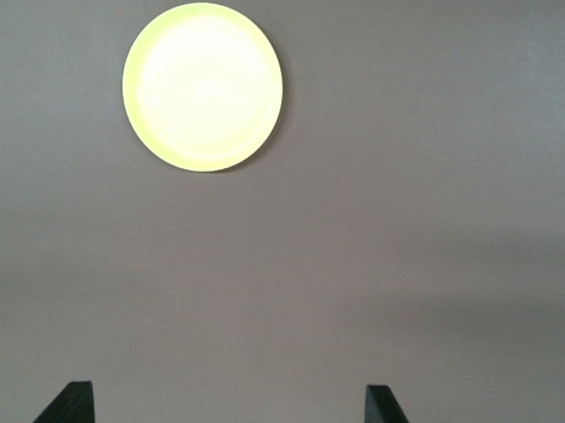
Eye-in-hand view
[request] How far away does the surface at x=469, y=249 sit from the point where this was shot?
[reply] 54.8 cm.
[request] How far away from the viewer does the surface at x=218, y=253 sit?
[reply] Close to 57.4 cm.
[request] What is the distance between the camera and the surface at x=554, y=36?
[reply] Maybe 50.3 cm.
